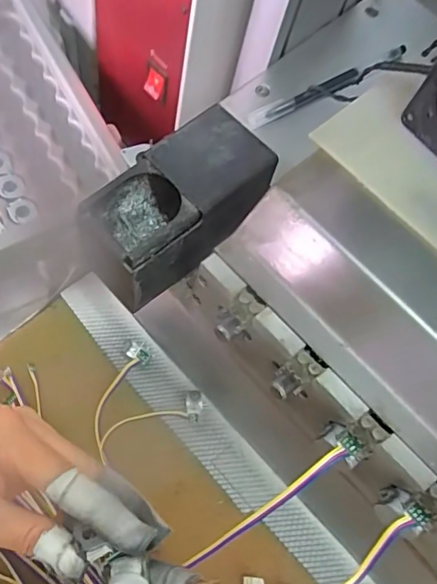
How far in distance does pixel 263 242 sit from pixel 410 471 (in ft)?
0.453

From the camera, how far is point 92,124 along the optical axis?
500mm

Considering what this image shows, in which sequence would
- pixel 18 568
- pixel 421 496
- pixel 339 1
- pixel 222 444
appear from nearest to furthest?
pixel 421 496, pixel 18 568, pixel 222 444, pixel 339 1

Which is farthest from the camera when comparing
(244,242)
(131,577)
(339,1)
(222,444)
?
(339,1)

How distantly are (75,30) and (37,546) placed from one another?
0.536 metres

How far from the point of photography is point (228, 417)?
0.416 m

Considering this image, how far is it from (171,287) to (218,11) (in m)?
0.218

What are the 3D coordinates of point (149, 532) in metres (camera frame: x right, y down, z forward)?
(-0.028, 0.100, 0.189)

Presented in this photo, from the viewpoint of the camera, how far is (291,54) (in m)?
0.453

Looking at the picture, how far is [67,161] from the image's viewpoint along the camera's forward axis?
48.1 cm

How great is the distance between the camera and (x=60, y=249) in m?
0.450

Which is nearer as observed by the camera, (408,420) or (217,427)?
(408,420)

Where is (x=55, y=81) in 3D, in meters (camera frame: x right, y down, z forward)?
(-0.170, -0.206, 0.517)

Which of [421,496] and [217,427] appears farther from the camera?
[217,427]

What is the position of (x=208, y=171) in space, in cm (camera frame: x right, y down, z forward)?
(-1.0, -6.5, 30.2)

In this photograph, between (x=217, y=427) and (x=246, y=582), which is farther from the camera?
(x=217, y=427)

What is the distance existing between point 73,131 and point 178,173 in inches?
9.70

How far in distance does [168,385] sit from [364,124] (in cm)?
23.5

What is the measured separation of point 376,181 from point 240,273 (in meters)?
0.084

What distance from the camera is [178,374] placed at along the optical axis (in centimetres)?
42.6

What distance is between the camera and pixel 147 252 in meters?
0.275

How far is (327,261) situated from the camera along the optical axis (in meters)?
0.302

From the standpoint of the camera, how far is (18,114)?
49.0cm
